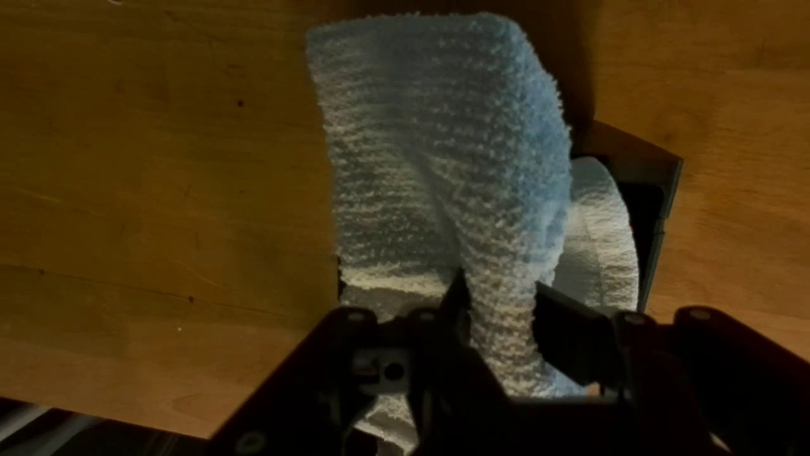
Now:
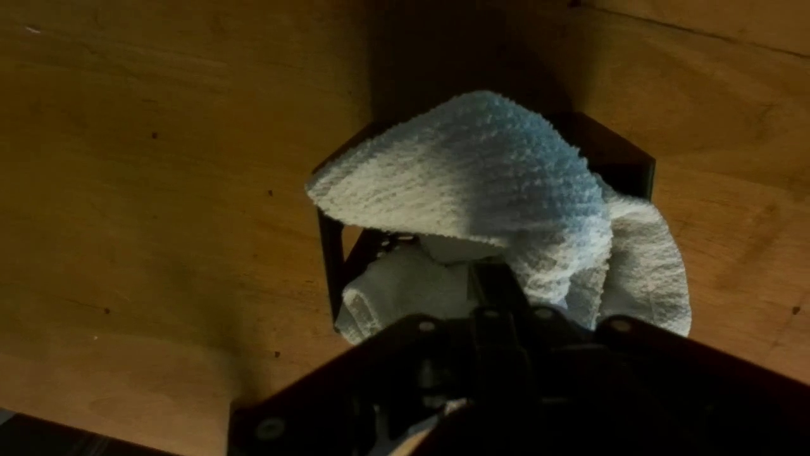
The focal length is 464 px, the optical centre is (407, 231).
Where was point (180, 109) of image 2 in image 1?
[268, 71]
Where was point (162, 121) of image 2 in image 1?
[249, 87]
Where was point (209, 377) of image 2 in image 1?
hidden
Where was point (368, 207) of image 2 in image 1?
moved
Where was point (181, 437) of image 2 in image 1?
hidden
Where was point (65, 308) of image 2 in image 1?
[147, 300]
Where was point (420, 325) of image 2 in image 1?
on the gripper
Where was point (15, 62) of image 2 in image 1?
[96, 39]
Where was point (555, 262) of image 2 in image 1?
moved
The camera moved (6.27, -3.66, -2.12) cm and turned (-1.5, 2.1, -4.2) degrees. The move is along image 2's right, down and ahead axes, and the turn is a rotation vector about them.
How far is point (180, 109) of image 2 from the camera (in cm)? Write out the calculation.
Same point in image 1: (268, 71)
Lens distortion: small
Without the rotation = (268, 71) rotated by (1.5, -2.1, 4.2) degrees = (261, 45)
Parallax in x = 261 - 180 = 81 px
Pixels from centre = 261 - 407 = -146 px
Depth = (focal length * move right - pixels from centre * move ahead) / parallax = (464 * 6.27 - (-146) * (-2.12)) / 81 = (2909.28 - 309.52) / 81 = 2599.76 / 81 = 32.1 cm
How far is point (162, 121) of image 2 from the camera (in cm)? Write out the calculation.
Same point in image 1: (249, 87)
Lens distortion: small
Without the rotation = (249, 87) rotated by (1.5, -2.1, 4.2) degrees = (240, 60)
Parallax in x = 240 - 162 = 78 px
Pixels from centre = 240 - 407 = -167 px
Depth = (focal length * move right - pixels from centre * move ahead) / parallax = (464 * 6.27 - (-167) * (-2.12)) / 78 = (2909.28 - 354.04) / 78 = 2555.24 / 78 = 32.8 cm
